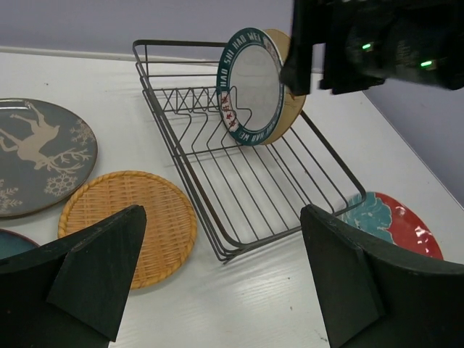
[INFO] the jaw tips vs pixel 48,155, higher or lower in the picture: lower
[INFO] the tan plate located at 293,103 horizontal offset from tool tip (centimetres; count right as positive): 10.4
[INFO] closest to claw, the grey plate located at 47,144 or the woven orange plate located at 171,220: woven orange plate
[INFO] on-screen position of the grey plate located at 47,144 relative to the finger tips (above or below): above
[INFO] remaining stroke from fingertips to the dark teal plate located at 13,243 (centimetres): 6.3
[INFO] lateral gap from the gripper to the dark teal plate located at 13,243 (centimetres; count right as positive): -24.6
